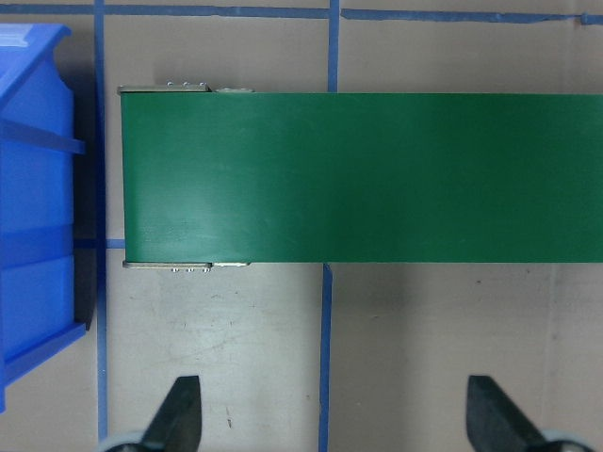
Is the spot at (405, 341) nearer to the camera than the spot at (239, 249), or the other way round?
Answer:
spot at (239, 249)
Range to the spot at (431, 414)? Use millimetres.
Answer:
476
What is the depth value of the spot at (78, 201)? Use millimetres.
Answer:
457
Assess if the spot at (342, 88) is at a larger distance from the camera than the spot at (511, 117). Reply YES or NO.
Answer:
YES
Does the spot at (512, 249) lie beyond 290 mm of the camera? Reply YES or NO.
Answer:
YES
